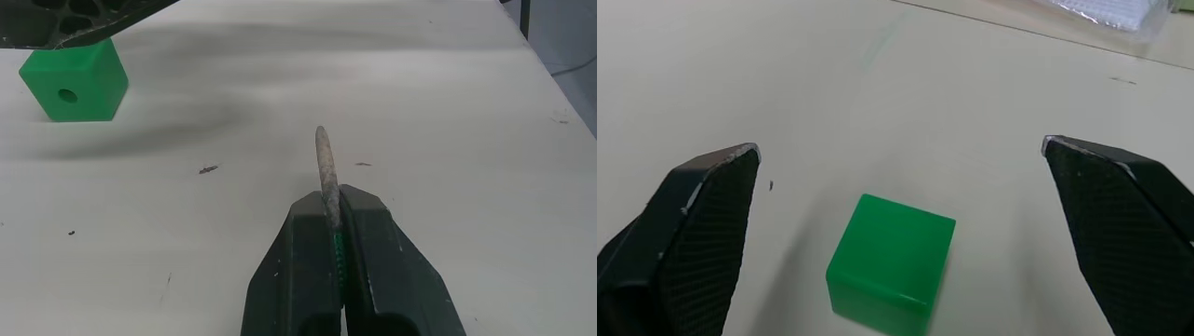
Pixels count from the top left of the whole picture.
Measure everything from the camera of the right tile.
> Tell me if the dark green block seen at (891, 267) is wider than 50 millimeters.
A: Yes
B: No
B
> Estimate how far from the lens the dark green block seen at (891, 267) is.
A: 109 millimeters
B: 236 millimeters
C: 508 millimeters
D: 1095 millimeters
A
